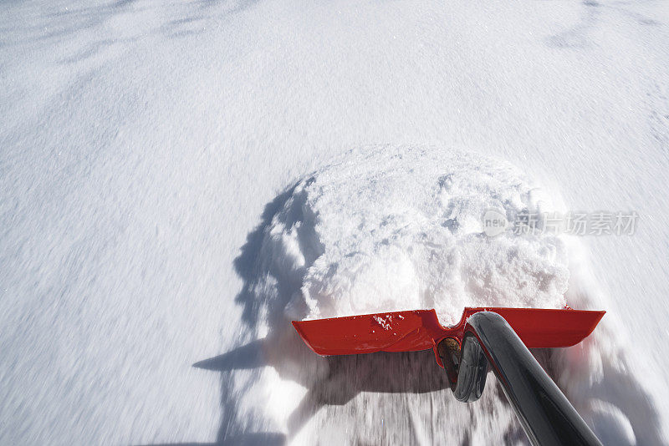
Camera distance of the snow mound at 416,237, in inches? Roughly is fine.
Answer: 28 inches
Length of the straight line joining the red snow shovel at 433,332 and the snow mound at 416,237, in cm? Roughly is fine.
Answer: 19 centimetres
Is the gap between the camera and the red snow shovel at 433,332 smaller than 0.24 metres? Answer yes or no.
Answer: no
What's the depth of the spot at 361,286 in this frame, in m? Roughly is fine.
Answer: 0.66 metres
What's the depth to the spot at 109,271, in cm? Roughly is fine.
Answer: 82 centimetres
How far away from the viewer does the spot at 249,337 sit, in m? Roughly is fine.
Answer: 0.68 metres
